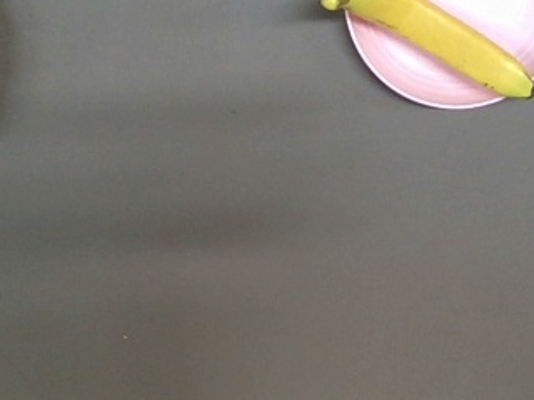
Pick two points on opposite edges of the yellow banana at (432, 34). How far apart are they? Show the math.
Real size ≈ 3.6 cm
Endpoints: (424, 51), (444, 10)
Size in pixels = √((444 - 424)² + (51 - 10)²) = 46 px
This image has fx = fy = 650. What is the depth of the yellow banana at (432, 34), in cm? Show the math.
Depth = focal length × real size / size in pixels = 650 × 3.6 / 46 = 50.9 cm
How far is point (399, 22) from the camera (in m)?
0.53
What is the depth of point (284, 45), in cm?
58.0
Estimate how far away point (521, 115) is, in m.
0.59
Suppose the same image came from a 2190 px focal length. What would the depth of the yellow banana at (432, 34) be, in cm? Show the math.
Depth = focal length × real size / size in pixels = 2190 × 3.6 / 46 = 171.4 cm
